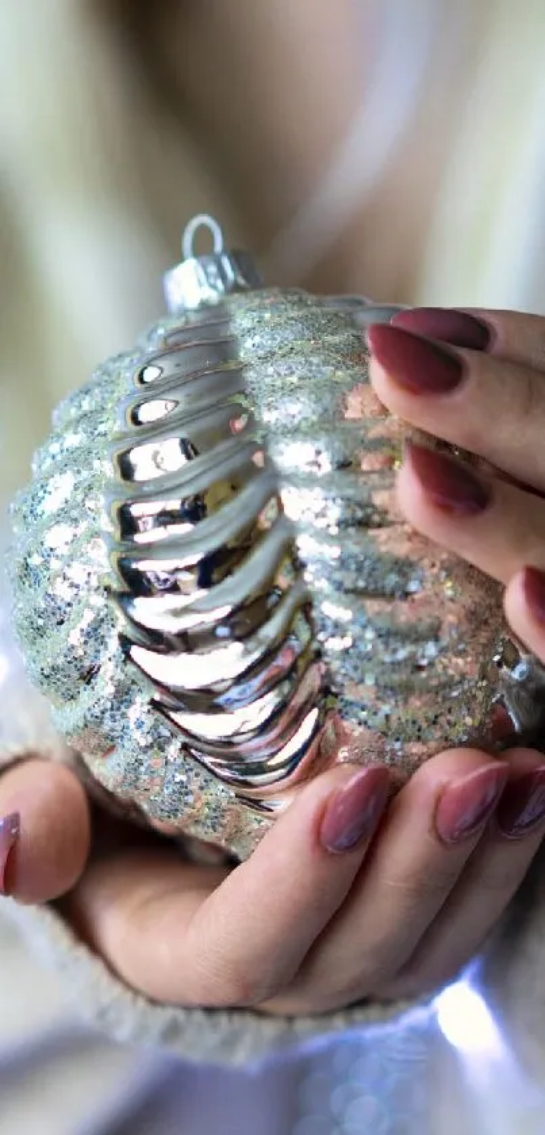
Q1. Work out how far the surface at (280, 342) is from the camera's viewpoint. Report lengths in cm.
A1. Estimated at 21.4 cm.

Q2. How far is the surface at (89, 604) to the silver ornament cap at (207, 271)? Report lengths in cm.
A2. Looks like 6.5 cm.

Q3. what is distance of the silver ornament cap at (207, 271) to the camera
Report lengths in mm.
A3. I'd say 245 mm.

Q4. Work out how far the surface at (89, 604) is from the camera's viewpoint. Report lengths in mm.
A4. The surface at (89, 604) sits about 211 mm away.

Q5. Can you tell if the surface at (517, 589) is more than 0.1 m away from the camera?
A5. Yes.

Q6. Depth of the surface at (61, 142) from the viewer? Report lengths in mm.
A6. Roughly 365 mm.

